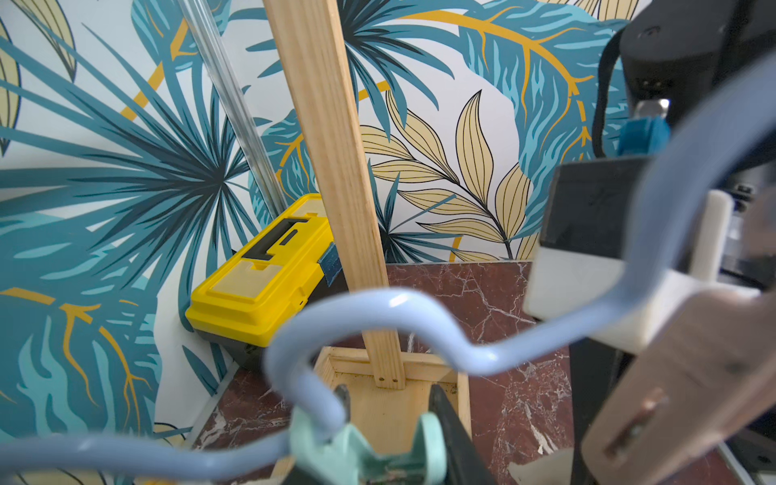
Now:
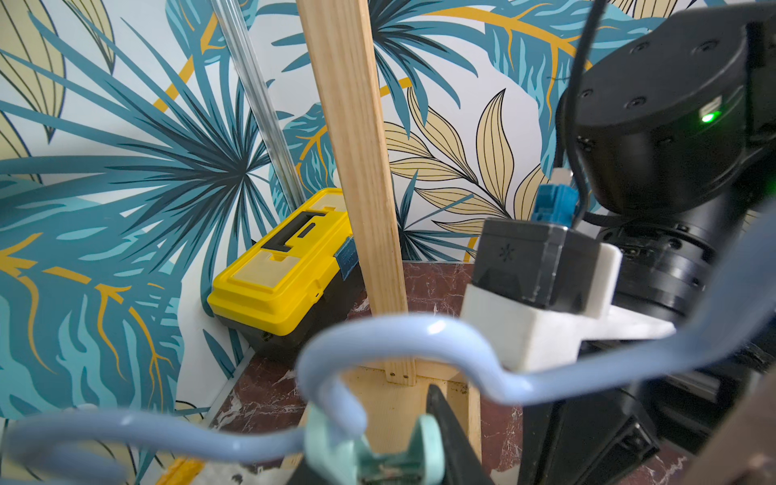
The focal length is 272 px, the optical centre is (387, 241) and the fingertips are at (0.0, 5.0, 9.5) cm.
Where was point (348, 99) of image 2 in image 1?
[322, 100]
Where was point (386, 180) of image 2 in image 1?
[364, 182]
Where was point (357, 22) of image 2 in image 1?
[327, 21]
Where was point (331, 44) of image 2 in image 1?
[301, 44]
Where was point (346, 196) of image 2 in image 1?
[325, 199]
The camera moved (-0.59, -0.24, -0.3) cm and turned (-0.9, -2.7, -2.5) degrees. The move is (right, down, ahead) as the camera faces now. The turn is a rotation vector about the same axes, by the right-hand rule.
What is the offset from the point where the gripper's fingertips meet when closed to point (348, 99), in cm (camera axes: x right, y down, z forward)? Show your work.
Same point in image 1: (322, 100)
Lens distortion: small
Corrected for the turn = (322, 100) rotated by (0.9, 2.7, 2.5) degrees = (341, 93)
Parallax in x = 341 - 348 = -7 px, too small to triangulate
Estimated depth ≈ 21.1 cm
Right of the camera ≈ -3.0 cm
Down from the camera ≈ -10.3 cm
From the fingertips = (right, down, depth) - fingertips = (-3.0, -10.3, 21.1) - (0.0, 5.0, 9.5) = (-3.0, -15.3, 11.6) cm
Between the fingers? no
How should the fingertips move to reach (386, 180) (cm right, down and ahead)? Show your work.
Same point in image 1: (364, 182)
Lens distortion: small
Corrected for the turn = (364, 182) rotated by (0.9, 2.7, 2.5) degrees = (379, 177)
Parallax in x = 379 - 386 = -7 px, too small to triangulate
Estimated depth ≈ 24.4 cm
Right of the camera ≈ -0.1 cm
Down from the camera ≈ -5.1 cm
From the fingertips = (right, down, depth) - fingertips = (-0.1, -5.1, 24.4) - (0.0, 5.0, 9.5) = (-0.1, -10.1, 14.9) cm
Between the fingers? no
